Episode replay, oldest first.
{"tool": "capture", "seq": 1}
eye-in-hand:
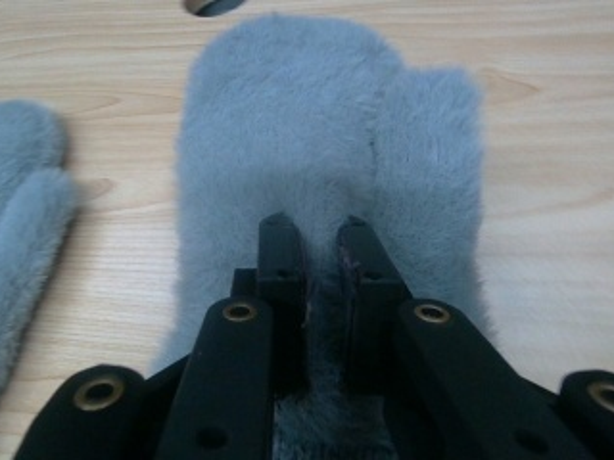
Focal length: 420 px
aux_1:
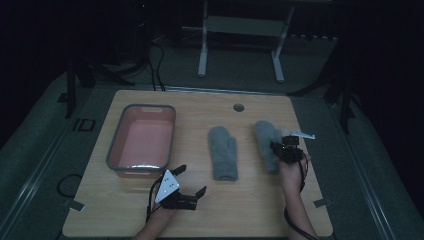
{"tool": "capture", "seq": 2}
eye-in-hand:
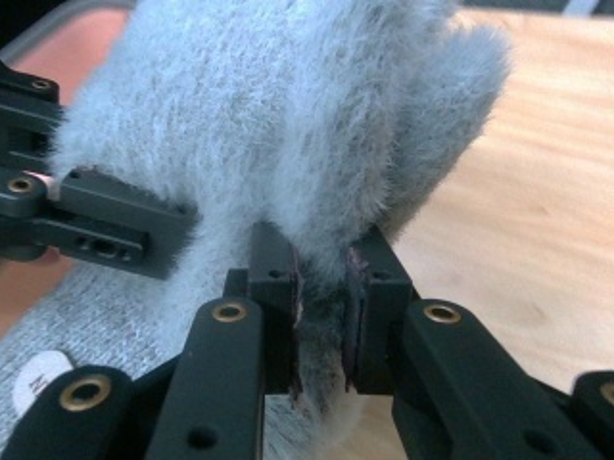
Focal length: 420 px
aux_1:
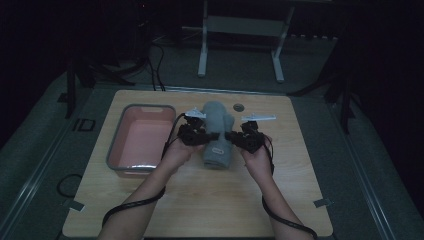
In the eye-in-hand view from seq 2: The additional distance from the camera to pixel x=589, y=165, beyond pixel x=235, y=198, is 17.4 cm.
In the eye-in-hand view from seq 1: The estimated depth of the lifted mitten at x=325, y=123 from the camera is 11.9 cm.
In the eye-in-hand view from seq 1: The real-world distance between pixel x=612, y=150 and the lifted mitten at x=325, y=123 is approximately 15.6 cm.
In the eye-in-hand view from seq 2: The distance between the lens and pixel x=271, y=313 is 7.5 cm.
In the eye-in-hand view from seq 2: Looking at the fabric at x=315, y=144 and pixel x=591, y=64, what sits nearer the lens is the fabric at x=315, y=144.
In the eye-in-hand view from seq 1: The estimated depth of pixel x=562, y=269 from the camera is 17.4 cm.
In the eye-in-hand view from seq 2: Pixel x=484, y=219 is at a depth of 25.6 cm.
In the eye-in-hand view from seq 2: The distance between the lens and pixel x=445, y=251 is 24.9 cm.
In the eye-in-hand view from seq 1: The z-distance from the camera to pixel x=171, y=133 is 22.7 cm.
